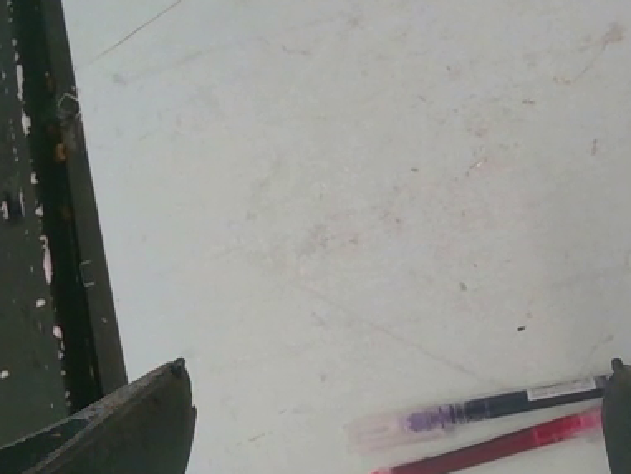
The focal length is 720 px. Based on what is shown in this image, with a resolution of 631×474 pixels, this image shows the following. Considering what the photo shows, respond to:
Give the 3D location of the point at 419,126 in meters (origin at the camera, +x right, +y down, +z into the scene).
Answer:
(0.051, -0.053, 0.346)

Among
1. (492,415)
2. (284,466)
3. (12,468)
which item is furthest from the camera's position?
(284,466)

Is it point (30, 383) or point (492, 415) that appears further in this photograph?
point (30, 383)

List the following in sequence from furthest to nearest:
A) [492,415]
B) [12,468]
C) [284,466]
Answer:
1. [284,466]
2. [492,415]
3. [12,468]

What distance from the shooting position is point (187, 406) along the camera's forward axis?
0.483 ft

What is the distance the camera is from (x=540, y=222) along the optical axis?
0.323 metres

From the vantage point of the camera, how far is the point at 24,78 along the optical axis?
40.3 cm

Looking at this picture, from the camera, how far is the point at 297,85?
36.6 cm

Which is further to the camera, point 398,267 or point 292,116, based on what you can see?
point 292,116

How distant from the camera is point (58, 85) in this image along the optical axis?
0.402m

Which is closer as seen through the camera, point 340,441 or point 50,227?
point 340,441

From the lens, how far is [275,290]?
346 millimetres

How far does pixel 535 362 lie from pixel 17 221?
267 mm

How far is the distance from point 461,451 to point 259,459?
94mm

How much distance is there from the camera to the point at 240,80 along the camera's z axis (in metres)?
0.373

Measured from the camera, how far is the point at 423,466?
0.307 metres

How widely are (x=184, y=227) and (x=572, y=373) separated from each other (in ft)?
0.650

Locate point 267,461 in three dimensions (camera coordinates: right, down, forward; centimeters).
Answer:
(-2.2, 10.4, 32.9)

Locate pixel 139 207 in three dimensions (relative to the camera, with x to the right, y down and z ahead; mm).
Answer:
(-86, -14, 371)

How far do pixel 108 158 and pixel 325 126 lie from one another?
112 millimetres

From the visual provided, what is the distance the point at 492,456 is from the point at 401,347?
64 millimetres

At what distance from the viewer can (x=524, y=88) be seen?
0.338m

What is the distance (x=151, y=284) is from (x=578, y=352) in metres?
0.206
